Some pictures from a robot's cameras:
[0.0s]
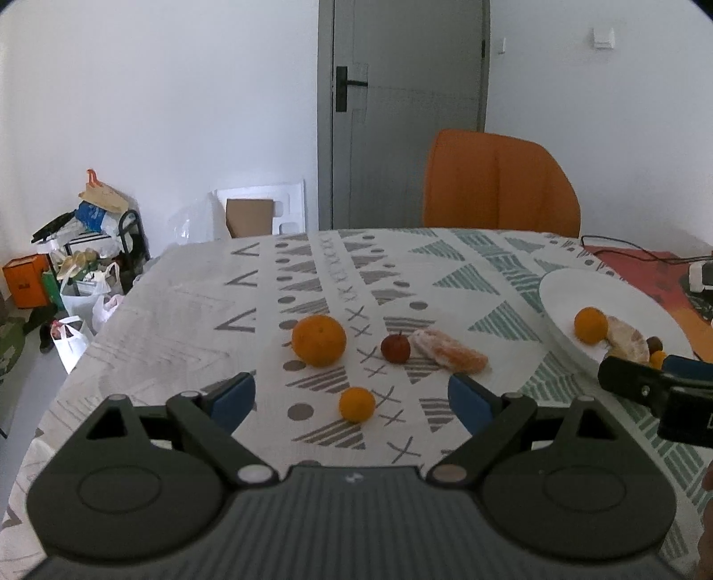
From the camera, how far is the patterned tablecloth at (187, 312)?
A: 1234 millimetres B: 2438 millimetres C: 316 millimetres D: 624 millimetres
C: 316 millimetres
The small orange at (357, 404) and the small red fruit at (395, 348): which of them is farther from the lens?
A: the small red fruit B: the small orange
A: the small red fruit
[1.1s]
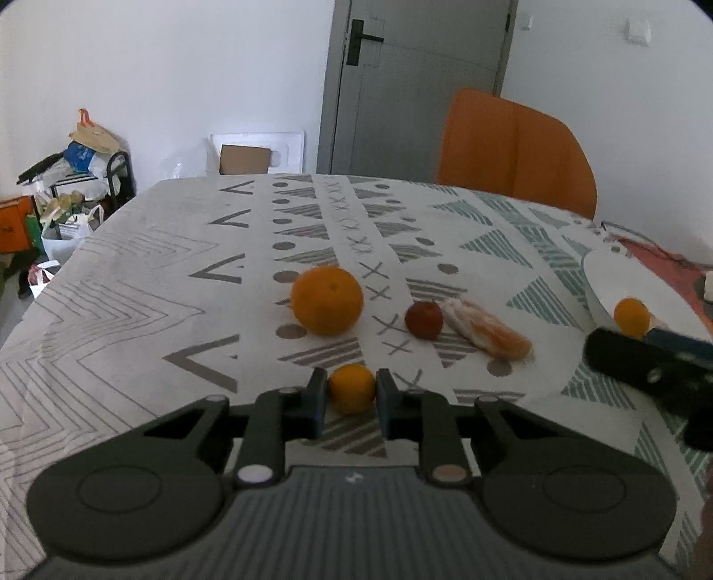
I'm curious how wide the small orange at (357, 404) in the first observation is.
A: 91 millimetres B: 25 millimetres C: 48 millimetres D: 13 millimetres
B: 25 millimetres
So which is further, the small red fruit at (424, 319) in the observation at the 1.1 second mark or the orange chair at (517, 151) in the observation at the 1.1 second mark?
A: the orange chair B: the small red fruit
A: the orange chair
